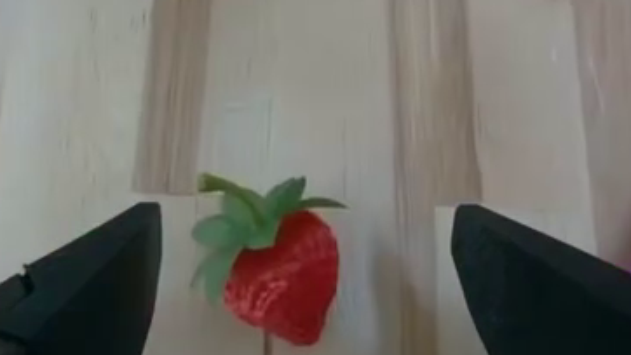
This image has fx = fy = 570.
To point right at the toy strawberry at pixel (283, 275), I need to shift 0 cm left and 2 cm down.
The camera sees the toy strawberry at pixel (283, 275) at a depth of 13 cm.
